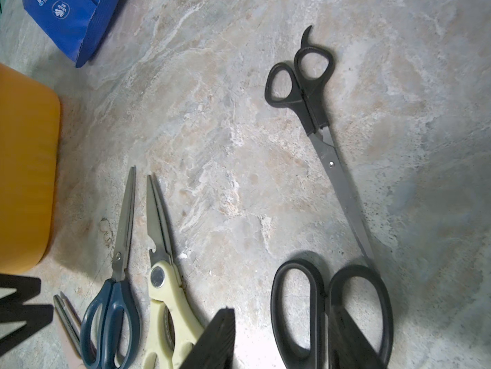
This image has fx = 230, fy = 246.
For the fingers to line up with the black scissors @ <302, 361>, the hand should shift 0.6 in right.
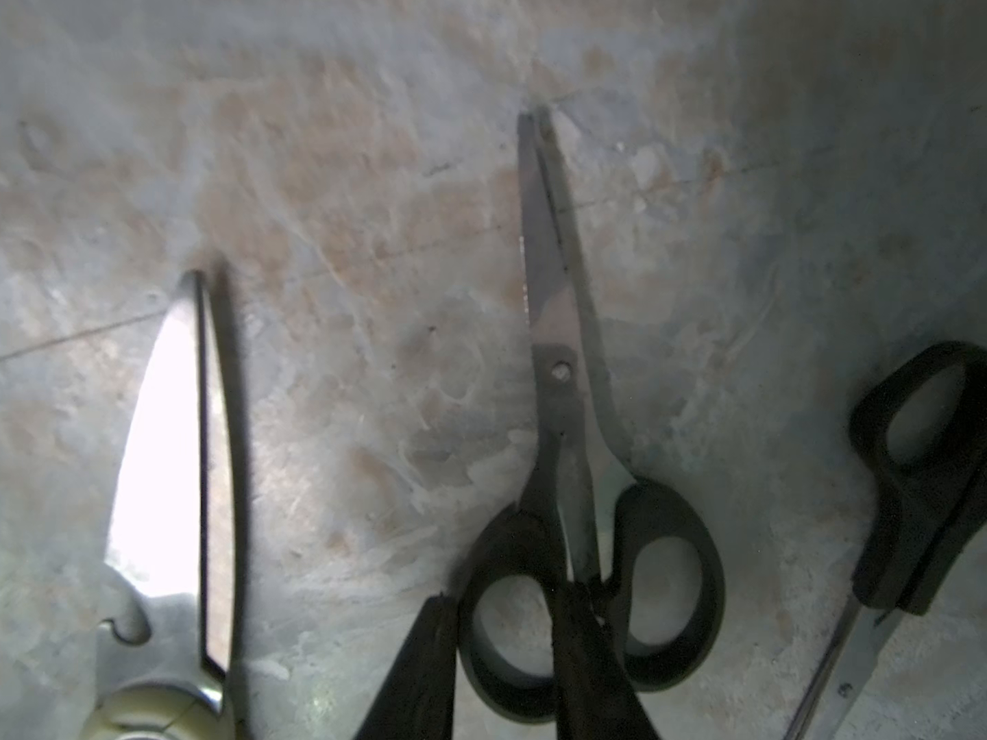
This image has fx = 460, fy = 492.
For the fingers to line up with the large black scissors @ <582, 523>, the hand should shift 0.7 in right.
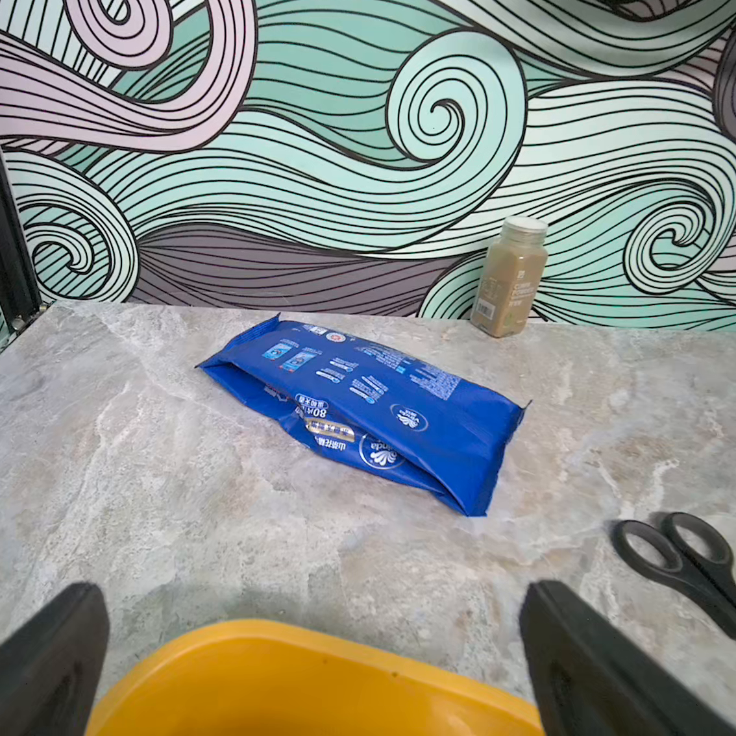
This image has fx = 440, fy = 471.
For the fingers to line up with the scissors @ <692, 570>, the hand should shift 8.2 in right.
